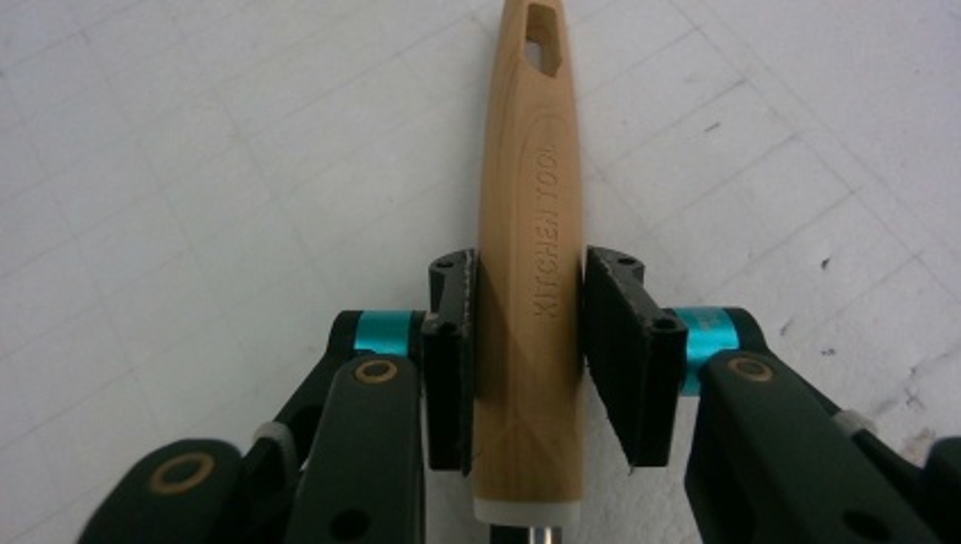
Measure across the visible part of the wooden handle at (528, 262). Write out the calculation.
Real size ≈ 1.8 cm
Edge pixels: (479, 262), (579, 262)
Size in pixels = 579 - 479 = 100 px
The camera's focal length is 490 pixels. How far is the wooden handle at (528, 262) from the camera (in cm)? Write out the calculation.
Depth = focal length * real size / size in pixels = 490 * 1.8 / 100 = 8.8 cm
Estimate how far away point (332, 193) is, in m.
0.122
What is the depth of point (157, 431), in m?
0.106
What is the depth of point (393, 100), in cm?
12.9
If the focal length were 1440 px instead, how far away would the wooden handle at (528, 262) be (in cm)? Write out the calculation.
Depth = focal length * real size / size in pixels = 1440 * 1.8 / 100 = 25.9 cm
